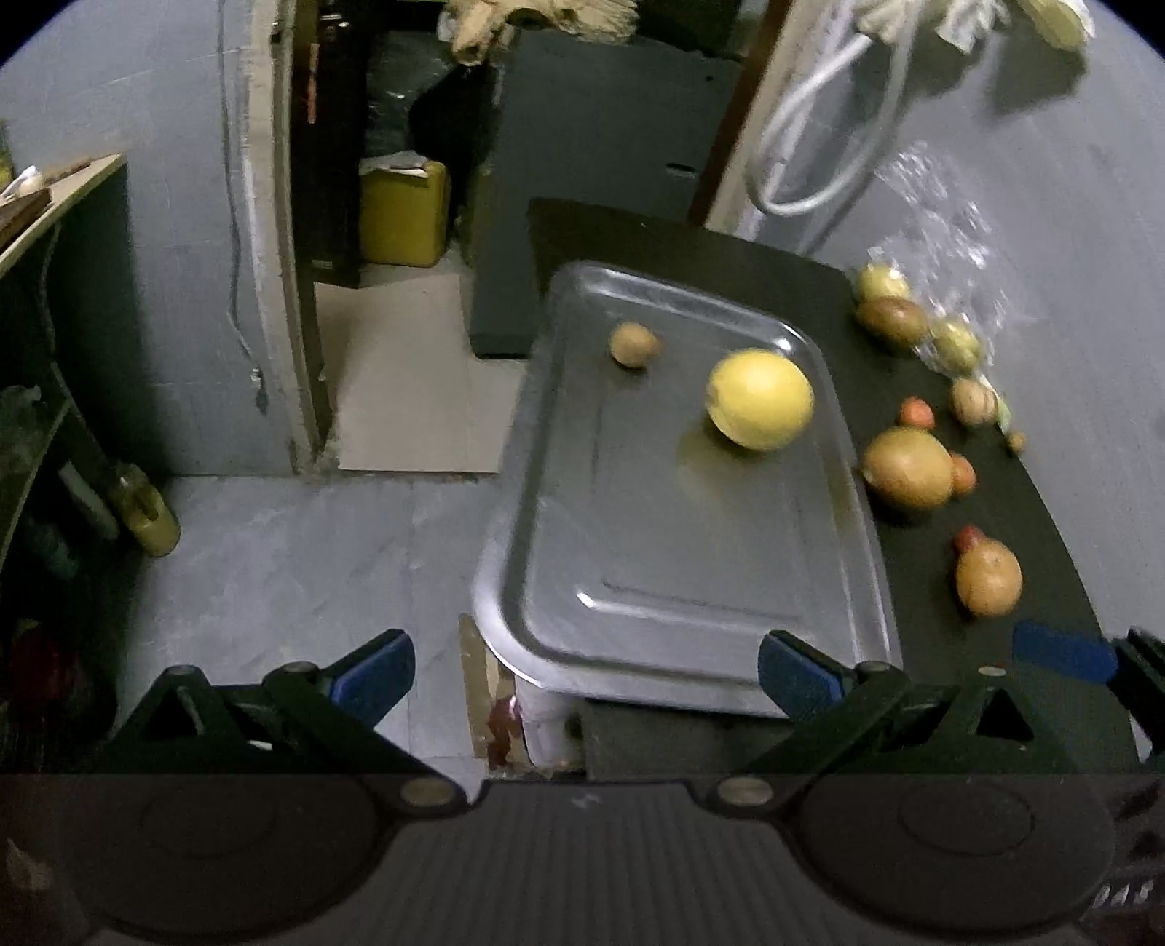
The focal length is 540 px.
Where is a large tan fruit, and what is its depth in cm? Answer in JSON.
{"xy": [906, 467], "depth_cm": 27.8}
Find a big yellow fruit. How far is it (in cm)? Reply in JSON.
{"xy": [759, 400], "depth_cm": 27.4}
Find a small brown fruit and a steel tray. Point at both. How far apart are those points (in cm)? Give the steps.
Small brown fruit: at (633, 344), depth ≈ 31.3 cm
Steel tray: at (654, 583), depth ≈ 24.3 cm
Gap in the image plane ≈ 13.2 cm
Depth gap = 31.3 - 24.3 = 7.0 cm
Distance = sqrt(gap in the image plane^2 + depth gap^2) = sqrt(13.2^2 + 7.0^2) = 14.9 cm
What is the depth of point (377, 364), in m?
1.311
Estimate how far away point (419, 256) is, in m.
1.556
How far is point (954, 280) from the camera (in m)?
0.416
